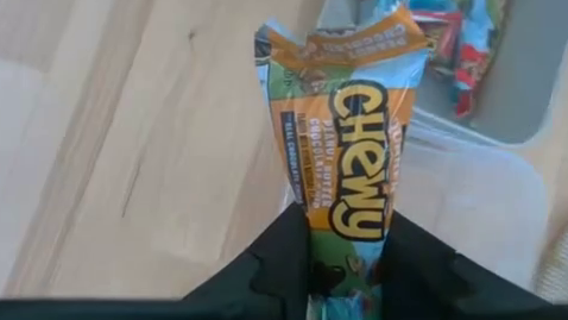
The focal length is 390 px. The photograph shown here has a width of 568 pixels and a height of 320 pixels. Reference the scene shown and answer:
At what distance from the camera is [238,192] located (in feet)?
0.86

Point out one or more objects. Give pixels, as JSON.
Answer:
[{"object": "clear tray", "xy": [484, 194]}]

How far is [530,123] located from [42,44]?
30.4cm

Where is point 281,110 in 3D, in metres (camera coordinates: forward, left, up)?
(0.082, 0.001, 0.011)

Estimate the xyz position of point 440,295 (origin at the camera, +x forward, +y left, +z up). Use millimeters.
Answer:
(63, -26, -23)

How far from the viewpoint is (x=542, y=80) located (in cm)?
21.9

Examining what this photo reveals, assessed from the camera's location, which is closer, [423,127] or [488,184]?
[423,127]

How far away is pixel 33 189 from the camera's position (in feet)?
0.82

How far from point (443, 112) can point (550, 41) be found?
7.9 centimetres

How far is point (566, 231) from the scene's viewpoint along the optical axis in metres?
0.29

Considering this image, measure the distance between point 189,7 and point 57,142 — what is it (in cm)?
12.1

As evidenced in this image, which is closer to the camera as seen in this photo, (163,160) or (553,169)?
(163,160)

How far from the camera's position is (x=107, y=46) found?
25.4 cm

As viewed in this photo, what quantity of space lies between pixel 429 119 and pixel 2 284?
0.888 feet

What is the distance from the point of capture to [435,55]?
0.26 metres

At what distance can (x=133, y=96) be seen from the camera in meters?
0.26

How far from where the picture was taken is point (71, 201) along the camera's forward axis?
0.25 m
